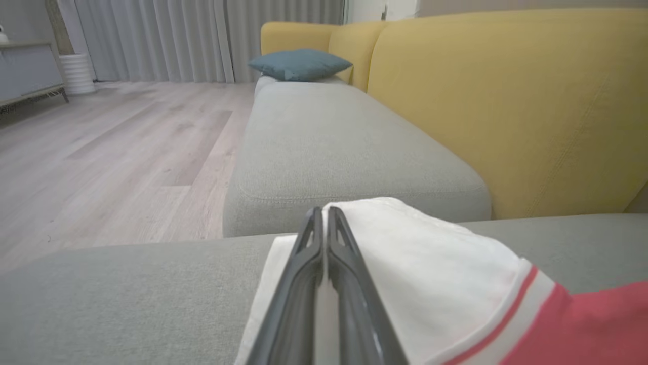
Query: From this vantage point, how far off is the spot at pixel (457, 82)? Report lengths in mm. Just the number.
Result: 680
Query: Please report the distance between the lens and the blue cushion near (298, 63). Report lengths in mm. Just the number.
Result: 1394
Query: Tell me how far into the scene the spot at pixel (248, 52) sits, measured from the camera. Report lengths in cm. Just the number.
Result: 310
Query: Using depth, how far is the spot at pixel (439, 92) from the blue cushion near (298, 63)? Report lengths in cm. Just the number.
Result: 92
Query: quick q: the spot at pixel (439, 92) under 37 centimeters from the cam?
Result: nope
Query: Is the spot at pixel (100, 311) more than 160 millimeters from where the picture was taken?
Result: yep
